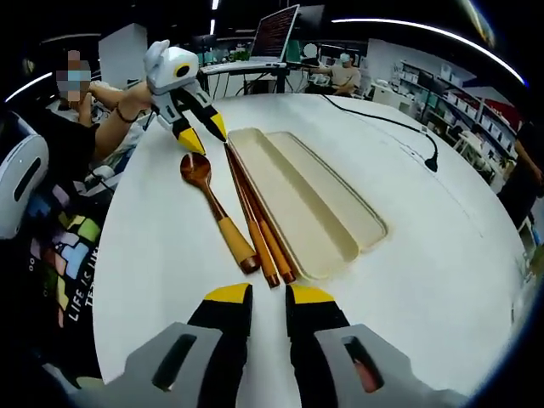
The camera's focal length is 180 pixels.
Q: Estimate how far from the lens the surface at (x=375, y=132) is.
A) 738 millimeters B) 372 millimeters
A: B
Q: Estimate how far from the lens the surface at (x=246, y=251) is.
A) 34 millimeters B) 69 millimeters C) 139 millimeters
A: C
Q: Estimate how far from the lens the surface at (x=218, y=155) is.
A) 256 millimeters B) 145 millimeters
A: A
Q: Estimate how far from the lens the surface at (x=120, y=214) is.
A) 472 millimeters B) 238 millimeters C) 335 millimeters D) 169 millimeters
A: D
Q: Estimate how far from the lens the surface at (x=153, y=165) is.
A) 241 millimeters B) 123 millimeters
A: A
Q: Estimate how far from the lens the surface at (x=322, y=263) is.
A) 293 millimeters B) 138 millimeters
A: B
